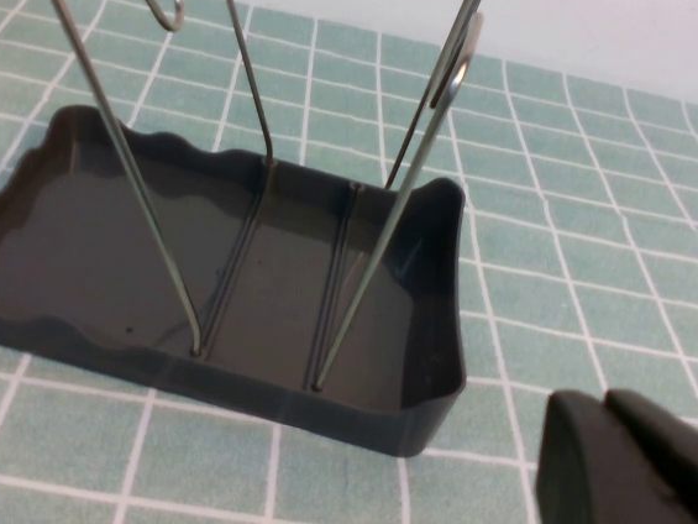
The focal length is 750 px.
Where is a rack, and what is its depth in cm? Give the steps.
Position in the image: (93, 253)
Endpoints: (20, 160), (462, 197)
Size in the image = sqrt((462 - 20)**2 + (197 - 160)**2) = 444 px
True size ~ 22.2 cm
Distance from the camera = focal length * true size / size in the image = 750 * 22.2 / 444 = 37.5 cm
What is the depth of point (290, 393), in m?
0.297
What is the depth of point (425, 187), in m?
0.403
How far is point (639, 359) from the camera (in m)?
0.400
